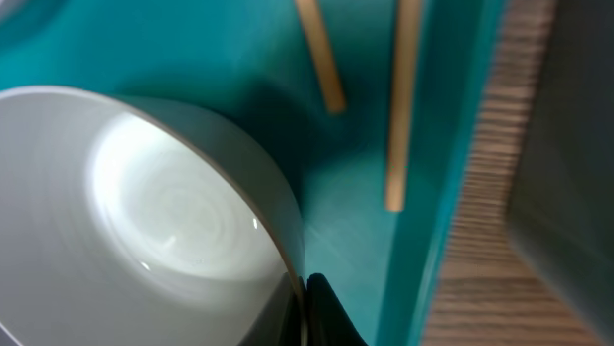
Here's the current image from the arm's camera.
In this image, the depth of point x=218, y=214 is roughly 123 mm.
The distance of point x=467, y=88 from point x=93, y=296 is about 151 mm.
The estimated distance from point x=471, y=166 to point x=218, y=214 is 97 mm.
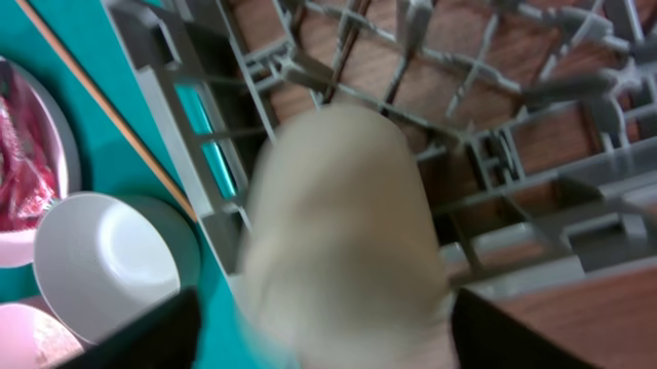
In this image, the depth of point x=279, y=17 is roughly 214 mm.
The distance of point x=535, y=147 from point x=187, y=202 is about 241 mm.
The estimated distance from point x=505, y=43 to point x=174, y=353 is 217 mm.
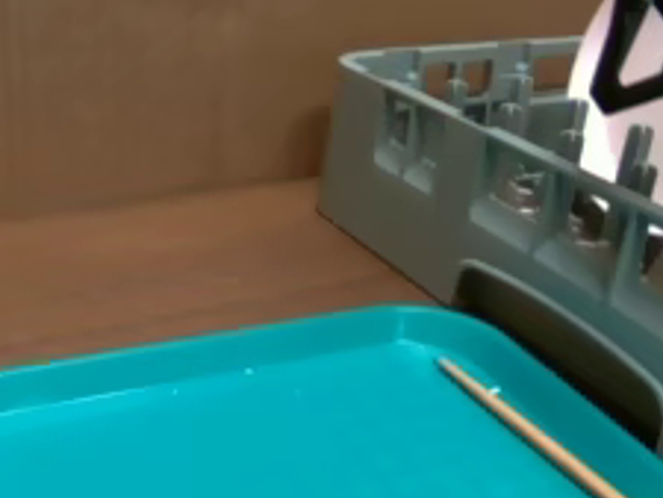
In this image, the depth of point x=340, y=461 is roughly 402 mm.
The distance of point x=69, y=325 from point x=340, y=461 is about 175 mm.
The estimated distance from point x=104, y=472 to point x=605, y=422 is 215 mm.
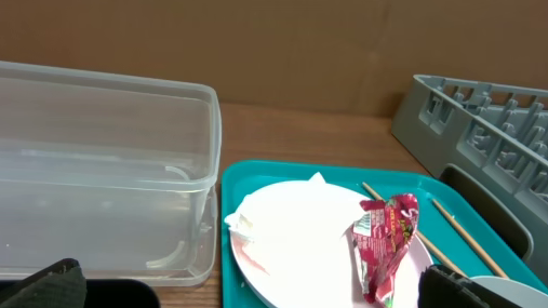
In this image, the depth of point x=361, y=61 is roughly 622 mm.
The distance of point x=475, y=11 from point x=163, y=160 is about 572 mm.
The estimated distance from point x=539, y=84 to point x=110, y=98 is 786 mm.
